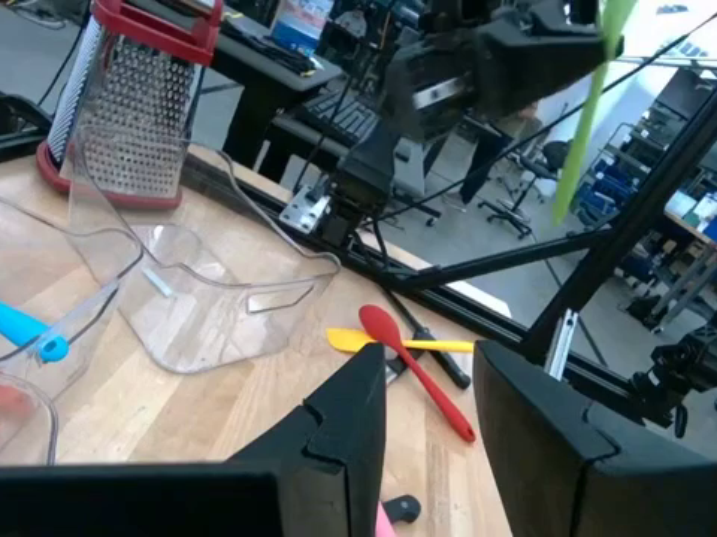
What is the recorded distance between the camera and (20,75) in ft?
9.577

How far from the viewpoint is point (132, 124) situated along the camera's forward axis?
0.537 meters

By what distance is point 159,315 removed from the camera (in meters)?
0.390

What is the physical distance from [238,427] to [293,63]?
889 millimetres

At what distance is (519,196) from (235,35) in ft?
15.400

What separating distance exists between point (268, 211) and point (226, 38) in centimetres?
49.4

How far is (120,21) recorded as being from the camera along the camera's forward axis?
475mm

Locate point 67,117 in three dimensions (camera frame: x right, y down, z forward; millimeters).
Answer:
(-308, -161, 525)

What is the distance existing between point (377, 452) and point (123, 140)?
0.553m

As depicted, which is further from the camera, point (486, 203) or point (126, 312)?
point (486, 203)

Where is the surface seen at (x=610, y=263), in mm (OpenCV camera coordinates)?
(362, -7, 677)

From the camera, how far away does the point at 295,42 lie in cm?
111.7

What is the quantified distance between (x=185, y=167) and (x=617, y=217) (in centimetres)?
59.9

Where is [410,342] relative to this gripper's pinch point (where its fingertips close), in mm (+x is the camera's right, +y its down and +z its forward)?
(49, 72, 488)

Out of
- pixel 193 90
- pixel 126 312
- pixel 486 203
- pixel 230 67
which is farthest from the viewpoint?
pixel 486 203

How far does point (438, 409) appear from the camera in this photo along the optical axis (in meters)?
0.539

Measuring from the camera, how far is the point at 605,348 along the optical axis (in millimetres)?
3602

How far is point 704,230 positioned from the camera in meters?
4.500

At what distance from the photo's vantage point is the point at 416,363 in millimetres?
560

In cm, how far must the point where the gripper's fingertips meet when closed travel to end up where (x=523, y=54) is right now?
25.6

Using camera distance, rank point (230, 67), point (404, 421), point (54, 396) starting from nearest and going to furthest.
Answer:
1. point (54, 396)
2. point (404, 421)
3. point (230, 67)

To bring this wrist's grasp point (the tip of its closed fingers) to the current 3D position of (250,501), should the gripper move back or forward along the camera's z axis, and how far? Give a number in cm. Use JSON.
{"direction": "back", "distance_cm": 7.3}

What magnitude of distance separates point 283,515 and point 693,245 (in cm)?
604.7

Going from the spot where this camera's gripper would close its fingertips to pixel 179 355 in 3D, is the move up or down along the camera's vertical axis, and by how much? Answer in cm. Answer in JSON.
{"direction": "down", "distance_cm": 5.3}

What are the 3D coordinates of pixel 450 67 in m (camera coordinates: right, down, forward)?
(0.060, -0.131, 0.313)

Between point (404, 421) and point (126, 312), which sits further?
point (404, 421)

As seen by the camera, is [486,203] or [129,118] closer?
[129,118]
